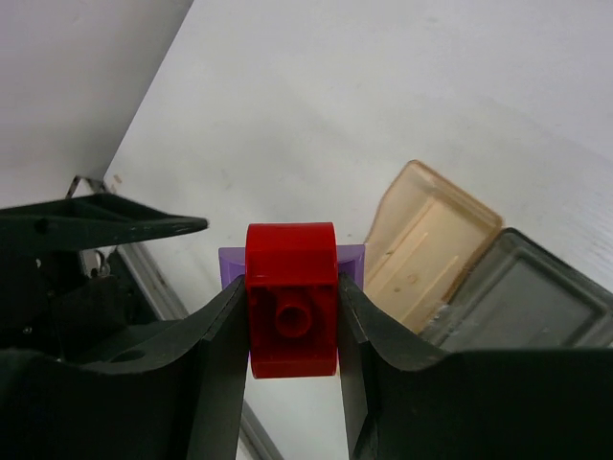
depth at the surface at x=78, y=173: 713 mm
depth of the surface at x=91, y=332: 232 mm
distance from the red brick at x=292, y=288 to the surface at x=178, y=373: 69 mm
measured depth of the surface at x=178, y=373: 64 mm
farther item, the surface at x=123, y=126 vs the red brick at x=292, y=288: The surface at x=123, y=126
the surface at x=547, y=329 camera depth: 265 mm
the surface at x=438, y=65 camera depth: 338 mm
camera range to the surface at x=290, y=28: 450 mm
